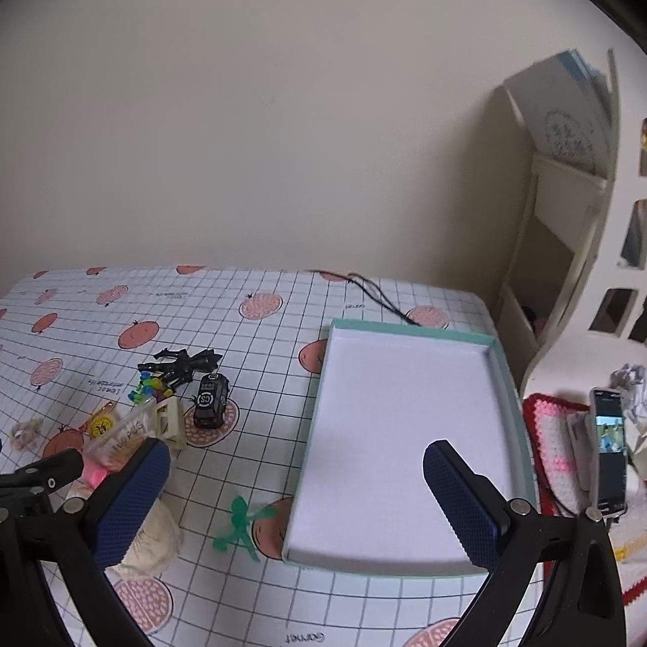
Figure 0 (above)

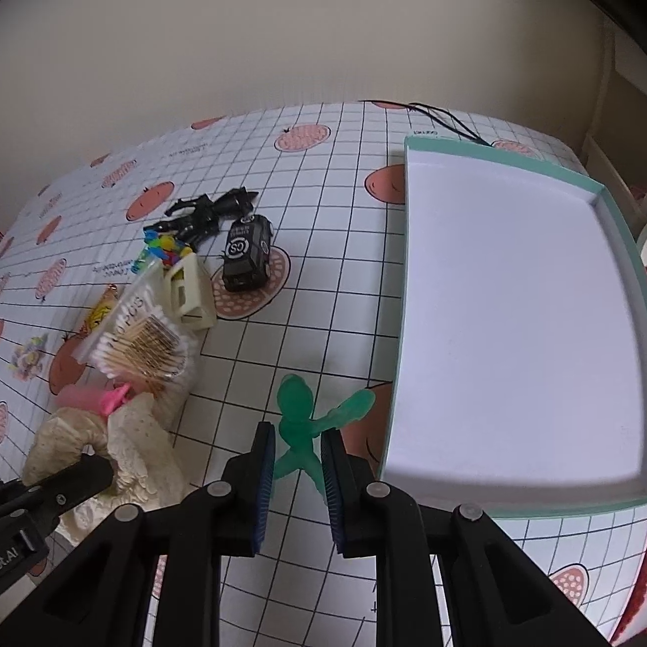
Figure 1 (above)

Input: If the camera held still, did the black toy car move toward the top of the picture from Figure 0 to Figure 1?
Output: Yes
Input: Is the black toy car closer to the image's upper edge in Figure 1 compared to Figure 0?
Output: Yes
